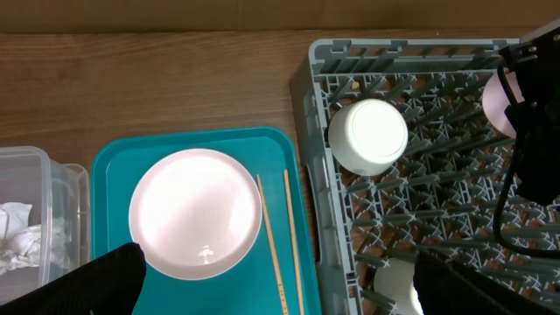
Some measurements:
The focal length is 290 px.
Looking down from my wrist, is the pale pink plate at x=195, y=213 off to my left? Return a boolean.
True
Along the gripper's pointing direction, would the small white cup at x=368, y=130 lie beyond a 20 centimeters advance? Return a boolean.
True
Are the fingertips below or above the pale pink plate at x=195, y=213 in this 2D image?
The fingertips appear below the pale pink plate at x=195, y=213 in the 2D image.
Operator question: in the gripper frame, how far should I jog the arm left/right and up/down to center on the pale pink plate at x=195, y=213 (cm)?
Go 12.8 centimeters to the left and 19.0 centimeters down.
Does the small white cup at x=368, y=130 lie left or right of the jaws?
Looks like right.
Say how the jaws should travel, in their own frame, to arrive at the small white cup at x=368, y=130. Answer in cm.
Using the gripper's own axes, the move from the fingertips to the small white cup at x=368, y=130 is 12.4 centimeters to the right, 6.9 centimeters down and 30.6 centimeters forward.
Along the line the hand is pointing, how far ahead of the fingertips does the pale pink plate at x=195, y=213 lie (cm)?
Approximately 27.5 centimeters.
